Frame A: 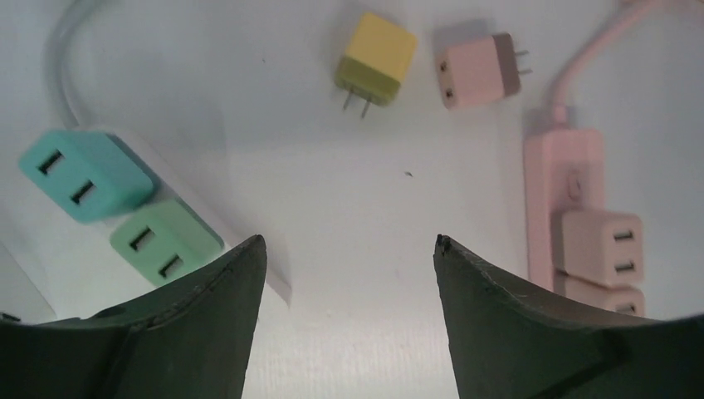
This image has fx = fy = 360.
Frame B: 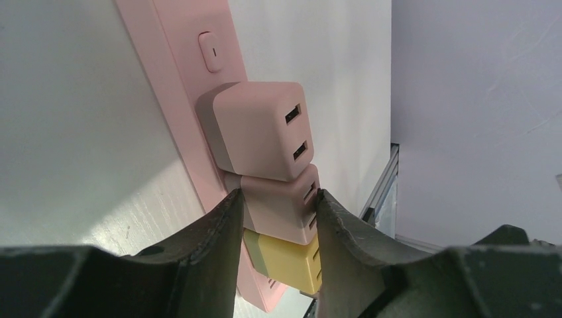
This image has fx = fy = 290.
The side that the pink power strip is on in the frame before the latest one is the right.
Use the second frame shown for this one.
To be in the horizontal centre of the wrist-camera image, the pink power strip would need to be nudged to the right.
